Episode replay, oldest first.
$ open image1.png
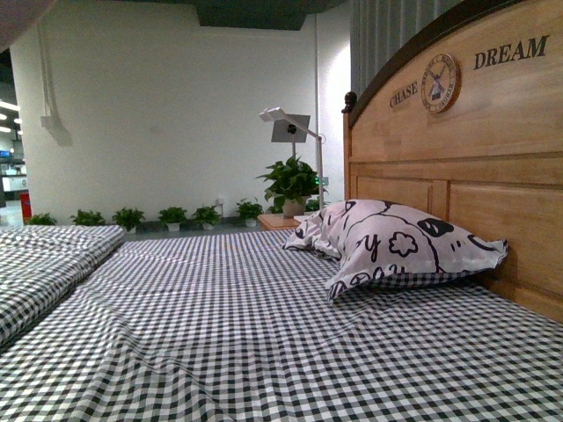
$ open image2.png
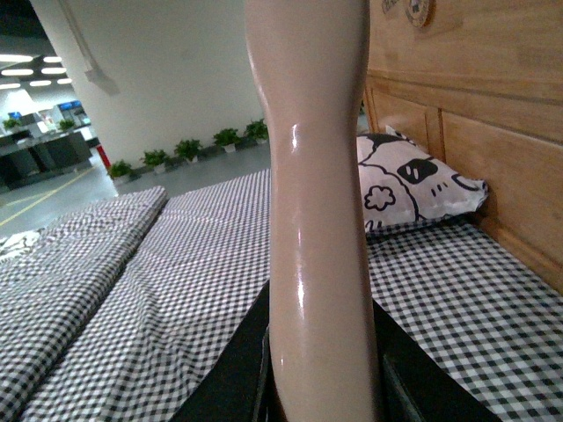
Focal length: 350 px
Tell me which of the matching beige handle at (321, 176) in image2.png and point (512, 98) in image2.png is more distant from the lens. Point (512, 98) in image2.png.
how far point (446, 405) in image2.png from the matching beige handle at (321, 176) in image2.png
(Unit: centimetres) Roughly 5.5 centimetres.
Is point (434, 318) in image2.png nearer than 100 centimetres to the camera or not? Yes.
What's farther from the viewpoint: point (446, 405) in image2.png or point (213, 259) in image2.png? Point (213, 259) in image2.png.
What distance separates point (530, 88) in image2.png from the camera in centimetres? Roughly 52.0 centimetres.
